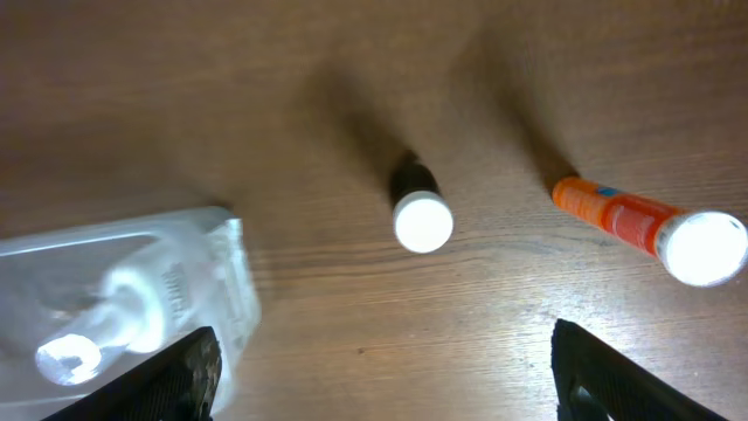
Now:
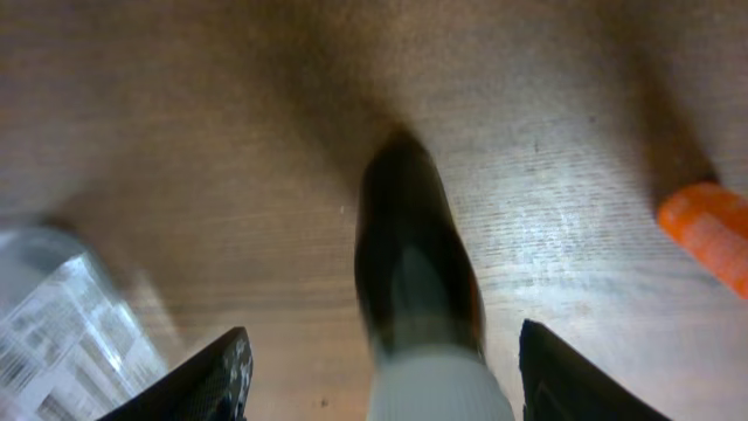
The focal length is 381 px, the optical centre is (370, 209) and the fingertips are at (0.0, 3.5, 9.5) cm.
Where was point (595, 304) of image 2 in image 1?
[532, 261]
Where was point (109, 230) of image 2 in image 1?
[245, 209]
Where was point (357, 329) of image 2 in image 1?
[388, 280]
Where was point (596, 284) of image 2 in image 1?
[530, 246]
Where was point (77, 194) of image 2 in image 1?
[227, 191]
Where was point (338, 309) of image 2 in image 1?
[375, 264]
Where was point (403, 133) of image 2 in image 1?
[409, 151]
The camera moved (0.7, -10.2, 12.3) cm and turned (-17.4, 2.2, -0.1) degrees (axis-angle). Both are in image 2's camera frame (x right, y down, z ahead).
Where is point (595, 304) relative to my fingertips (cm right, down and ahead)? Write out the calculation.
Same point in image 1: (532, 261)
Lens distortion: small
Corrected for the turn = (532, 261) rotated by (17.4, -2.2, 0.1) degrees = (516, 145)
Disparity in y = 145 − 304 = -159 px
Pixels from centre = 145 − 209 = -64 px
Depth = (focal length × move down − pixels from centre × move ahead) ÷ disparity = (381 × (-10.2) − (-64) × 12.3) ÷ (-159) = (-3886.2 − (-787.2)) ÷ (-159) = -3099 ÷ (-159) = 19.5 cm
Right of the camera ≈ 11.7 cm
Down from the camera ≈ 4.9 cm
From the fingertips = (right, down, depth) − fingertips = (11.7, 4.9, 19.5) − (0.0, 3.5, 9.5) = (11.7, 1.4, 10.0) cm
Between the fingers? no
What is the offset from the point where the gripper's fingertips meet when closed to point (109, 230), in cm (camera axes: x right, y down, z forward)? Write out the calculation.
Same point in image 1: (245, 209)
Lens distortion: small
Corrected for the turn = (245, 209) rotated by (17.4, -2.2, 0.1) degrees = (222, 88)
Disparity in y = 88 − 230 = -142 px
Pixels from centre = 88 − 209 = -121 px
Depth = (focal length × move down − pixels from centre × move ahead) ÷ disparity = (381 × (-10.2) − (-121) × 12.3) ÷ (-142) = (-3886.2 − (-1488.3)) ÷ (-142) = -2397.9 ÷ (-142) = 16.9 cm
Right of the camera = (x − centre x) × depth ÷ focal length = (109 − 370) × 16.9 ÷ 381 = -11.6 cm
Down from the camera = (y − centre y) × depth ÷ focal length = (230 − 209) × 16.9 ÷ 381 = 0.9 cm
From the fingertips = (right, down, depth) − fingertips = (-11.6, 0.9, 16.9) − (0.0, 3.5, 9.5) = (-11.6, -2.6, 7.4) cm
Between the fingers? no
